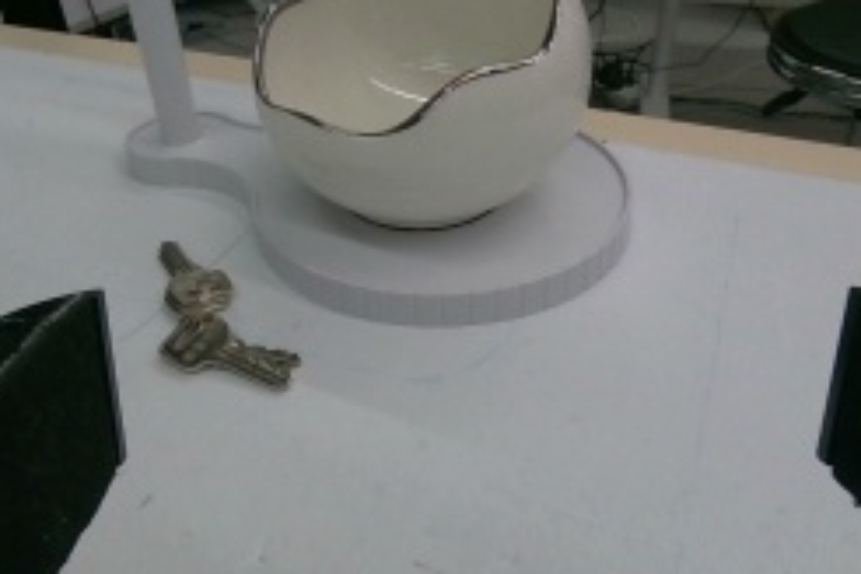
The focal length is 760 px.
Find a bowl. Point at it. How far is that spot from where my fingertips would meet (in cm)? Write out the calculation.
Where the fingertips would meet: pixel (447, 348), depth ≈ 11.2 cm
Bowl: pixel (425, 64), depth ≈ 34.9 cm
Forward = object depth − fingertip depth = 34.9 − 11.2 = 23.7 cm
Right of the fingertips ≈ 0.9 cm
Down from the fingertips ≈ -11.3 cm
Total distance = √(forward² + right² + down²) = √(23.7² + 0.9² + (-11.3)²) = 26.3 cm
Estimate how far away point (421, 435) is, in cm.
24.4
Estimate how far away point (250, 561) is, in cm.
20.9
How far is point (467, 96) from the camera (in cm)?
24.9
